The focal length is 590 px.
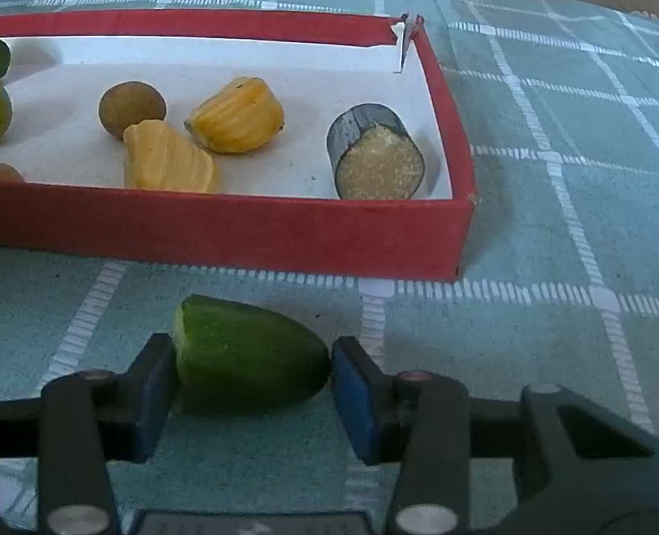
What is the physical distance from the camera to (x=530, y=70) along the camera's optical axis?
388mm

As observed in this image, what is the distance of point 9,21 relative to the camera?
319mm

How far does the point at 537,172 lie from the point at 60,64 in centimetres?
28.7

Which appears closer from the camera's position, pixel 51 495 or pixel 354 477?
pixel 51 495

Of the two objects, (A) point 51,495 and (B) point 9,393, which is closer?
(A) point 51,495

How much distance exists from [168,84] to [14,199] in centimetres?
15.4

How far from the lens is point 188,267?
0.20 meters

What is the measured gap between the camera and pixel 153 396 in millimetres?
102

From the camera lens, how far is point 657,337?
195 mm

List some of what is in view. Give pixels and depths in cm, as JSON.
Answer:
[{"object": "red tray", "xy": [143, 236], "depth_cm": 19.4}]

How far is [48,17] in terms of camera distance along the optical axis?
1.048 ft

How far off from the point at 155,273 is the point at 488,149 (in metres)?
0.18

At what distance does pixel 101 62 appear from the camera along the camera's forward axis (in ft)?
1.09

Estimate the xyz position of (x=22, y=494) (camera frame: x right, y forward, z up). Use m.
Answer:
(-0.075, 0.128, -0.060)

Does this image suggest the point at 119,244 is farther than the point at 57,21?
No

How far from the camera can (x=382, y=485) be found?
0.481ft

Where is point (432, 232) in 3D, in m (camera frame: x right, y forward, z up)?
(0.034, 0.194, 0.011)

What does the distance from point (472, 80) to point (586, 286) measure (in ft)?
0.64
